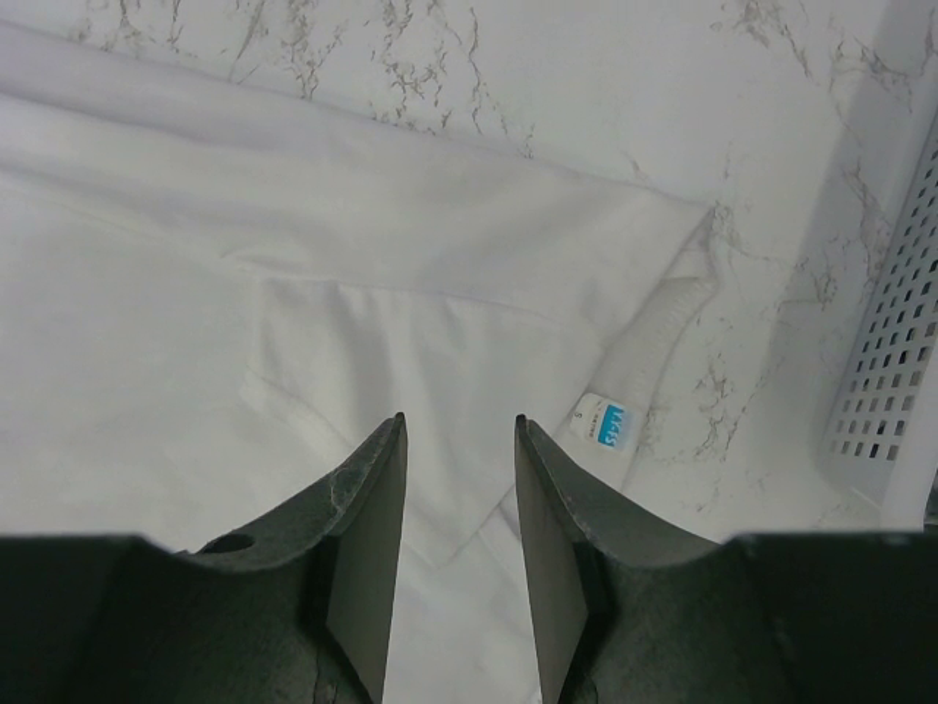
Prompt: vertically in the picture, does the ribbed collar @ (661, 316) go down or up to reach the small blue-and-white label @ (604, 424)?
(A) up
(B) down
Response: B

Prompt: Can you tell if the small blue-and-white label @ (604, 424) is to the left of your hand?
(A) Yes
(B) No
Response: B

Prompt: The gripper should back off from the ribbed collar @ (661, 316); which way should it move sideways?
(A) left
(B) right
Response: A

